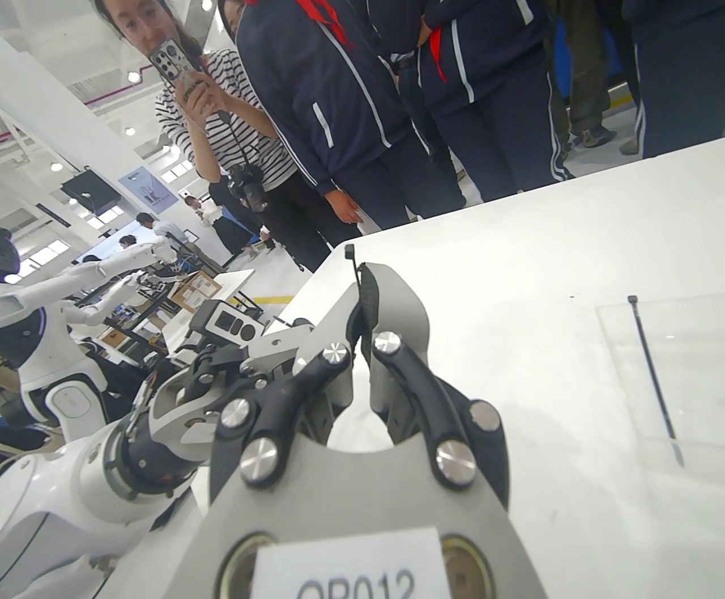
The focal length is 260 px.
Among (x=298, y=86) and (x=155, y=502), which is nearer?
(x=155, y=502)

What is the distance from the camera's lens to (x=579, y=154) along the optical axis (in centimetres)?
143.0

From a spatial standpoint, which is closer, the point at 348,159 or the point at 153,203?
the point at 348,159

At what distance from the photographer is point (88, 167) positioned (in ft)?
9.192

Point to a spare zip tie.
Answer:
(654, 375)

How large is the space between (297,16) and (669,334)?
0.957 m

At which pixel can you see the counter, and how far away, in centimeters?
(510, 256), 33.0 centimeters

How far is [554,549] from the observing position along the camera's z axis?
0.149 meters

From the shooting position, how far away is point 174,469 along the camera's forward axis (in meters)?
0.185

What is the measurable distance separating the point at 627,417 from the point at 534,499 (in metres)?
0.084

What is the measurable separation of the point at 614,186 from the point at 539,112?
1.512 feet

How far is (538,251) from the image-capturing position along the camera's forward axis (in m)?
0.309

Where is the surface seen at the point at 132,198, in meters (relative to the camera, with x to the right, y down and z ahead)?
(-2.989, -0.979, 3.030)

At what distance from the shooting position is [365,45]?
2.273ft

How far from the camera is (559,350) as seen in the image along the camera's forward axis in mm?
222

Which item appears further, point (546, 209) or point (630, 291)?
point (546, 209)

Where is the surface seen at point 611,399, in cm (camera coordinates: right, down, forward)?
(16.5, 8.5, 18.1)

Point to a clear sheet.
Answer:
(696, 351)

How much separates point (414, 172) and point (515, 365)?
30.34 inches

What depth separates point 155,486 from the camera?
18.6 centimetres
